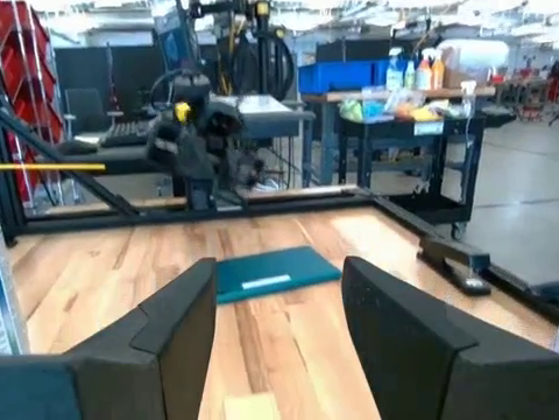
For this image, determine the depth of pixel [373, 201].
around 0.84 metres

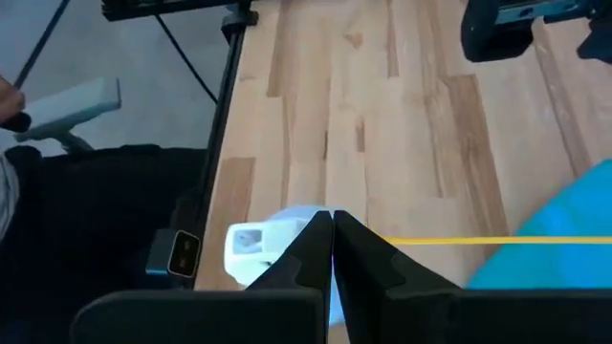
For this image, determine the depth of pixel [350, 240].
around 0.08 metres

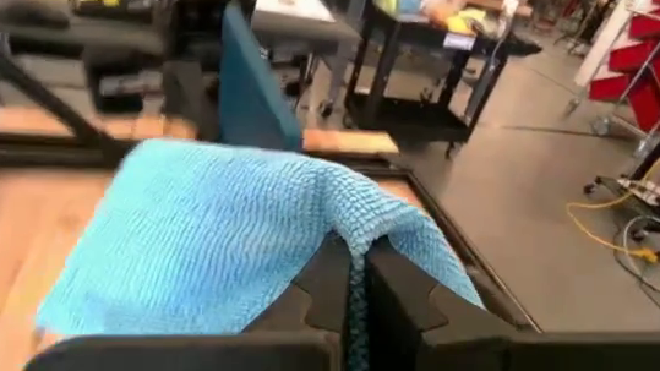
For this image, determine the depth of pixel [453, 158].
around 2.82 metres

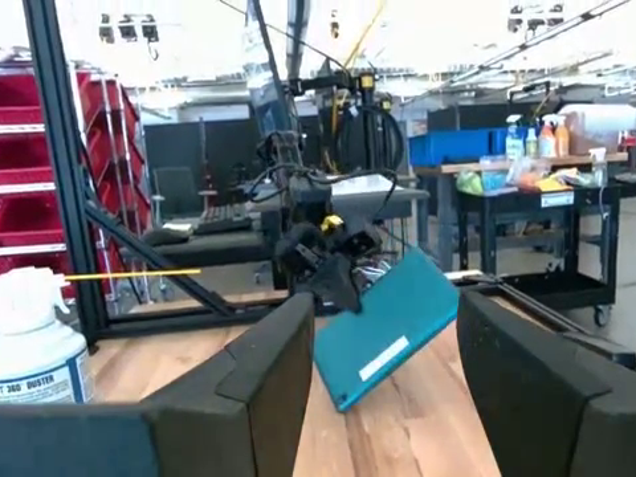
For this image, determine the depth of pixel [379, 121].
around 1.63 metres

